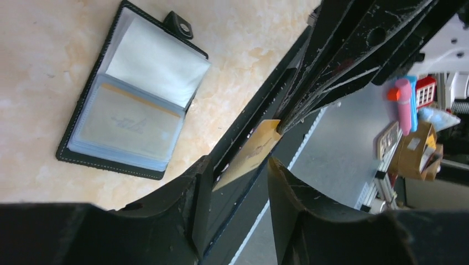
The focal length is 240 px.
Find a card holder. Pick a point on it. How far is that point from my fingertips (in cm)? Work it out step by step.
Where the fingertips would meet: at (238, 163), depth ≈ 14.9 cm
Card holder: at (119, 139), depth ≈ 22.9 cm
Forward = object depth - fingertip depth = 22.9 - 14.9 = 8.0 cm
Right of the fingertips ≈ -11.5 cm
Down from the fingertips ≈ -1.3 cm
Distance = √(forward² + right² + down²) = √(8.0² + (-11.5)² + (-1.3)²) = 14.1 cm
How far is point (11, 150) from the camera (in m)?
0.188
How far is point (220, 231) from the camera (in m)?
0.347
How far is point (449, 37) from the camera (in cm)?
30.8
